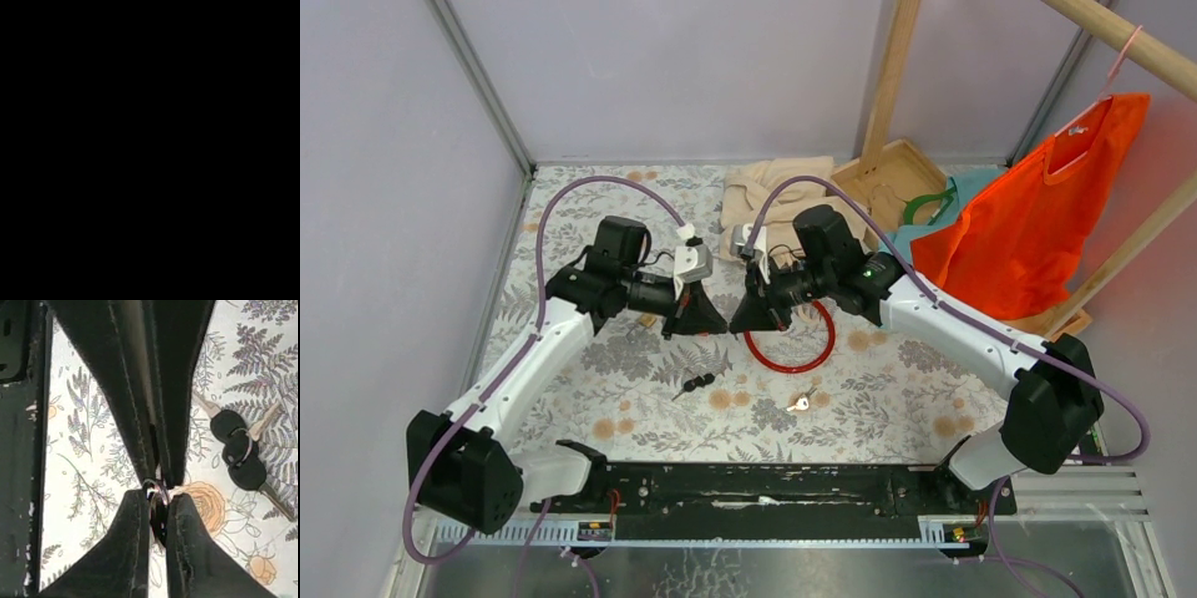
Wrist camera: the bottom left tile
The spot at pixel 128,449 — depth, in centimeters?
~14 centimeters

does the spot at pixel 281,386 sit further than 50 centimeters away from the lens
no

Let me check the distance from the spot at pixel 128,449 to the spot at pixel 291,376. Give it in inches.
~10 inches

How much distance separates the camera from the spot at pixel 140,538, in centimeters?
~11 centimeters

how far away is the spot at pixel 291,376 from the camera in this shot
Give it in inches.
~15 inches

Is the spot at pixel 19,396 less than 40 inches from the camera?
yes

